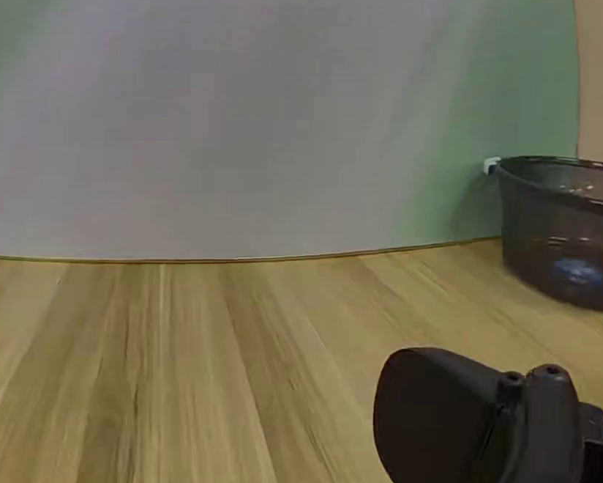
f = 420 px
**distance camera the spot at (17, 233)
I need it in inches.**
20.2 inches

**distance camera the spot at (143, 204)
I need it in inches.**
22.1 inches

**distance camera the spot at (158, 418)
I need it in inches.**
12.6 inches

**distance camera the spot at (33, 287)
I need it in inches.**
18.4 inches

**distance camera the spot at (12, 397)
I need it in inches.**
11.5 inches

